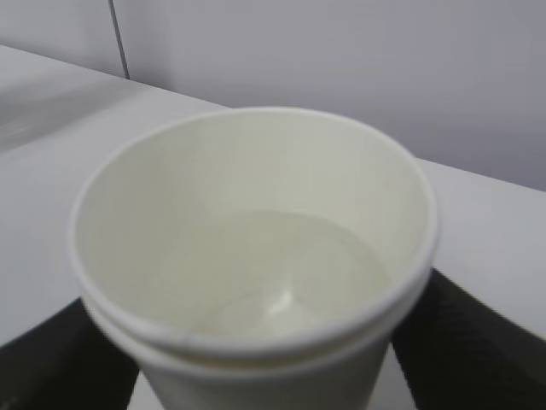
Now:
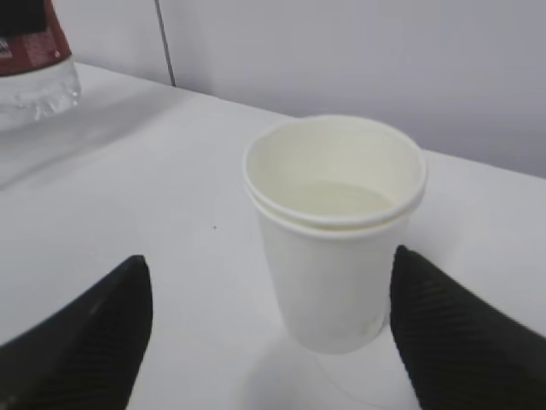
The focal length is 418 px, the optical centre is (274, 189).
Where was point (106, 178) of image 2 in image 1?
[5, 192]
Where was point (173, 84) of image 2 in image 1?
[126, 76]
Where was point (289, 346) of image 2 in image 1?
out of view
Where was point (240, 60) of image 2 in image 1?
[201, 46]
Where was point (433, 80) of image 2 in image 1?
[440, 72]
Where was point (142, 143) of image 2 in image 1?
[66, 145]
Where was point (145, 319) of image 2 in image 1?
on the gripper
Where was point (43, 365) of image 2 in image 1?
on the gripper
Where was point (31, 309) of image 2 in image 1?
out of view
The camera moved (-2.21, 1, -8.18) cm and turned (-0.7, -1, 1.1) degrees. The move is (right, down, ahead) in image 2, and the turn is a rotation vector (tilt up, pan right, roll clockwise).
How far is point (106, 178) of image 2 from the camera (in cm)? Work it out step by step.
In image 1: (5, 192)
Lens distortion: small
Without the rotation = (5, 192) rotated by (0.7, 1, -1.1) degrees = (15, 192)
Disparity in x = 15 - 106 = -91 px
Pixels from centre = 15 - 274 = -259 px
Depth = (focal length * move right - pixels from centre * move ahead) / disparity = (418 * (-2.21) - (-259) * (-8.18)) / (-91) = (-923.78 - 2118.62) / (-91) = -3042.4 / (-91) = 33.4 cm
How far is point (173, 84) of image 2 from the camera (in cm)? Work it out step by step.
In image 1: (126, 76)
Lens distortion: small
Without the rotation = (126, 76) rotated by (0.7, 1, -1.1) degrees = (132, 74)
Disparity in x = 132 - 173 = -41 px
Pixels from centre = 132 - 274 = -142 px
Depth = (focal length * move right - pixels from centre * move ahead) / disparity = (418 * (-2.21) - (-142) * (-8.18)) / (-41) = (-923.78 - 1161.56) / (-41) = -2085.34 / (-41) = 50.9 cm
